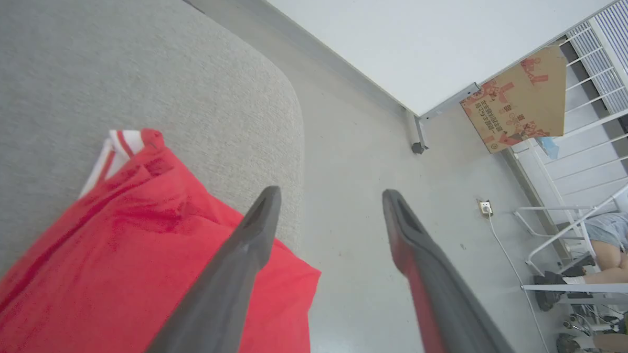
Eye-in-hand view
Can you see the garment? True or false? true
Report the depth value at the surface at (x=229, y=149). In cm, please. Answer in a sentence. The distance between the camera and the surface at (x=229, y=149) comes out to 24.6 cm.
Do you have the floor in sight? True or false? true
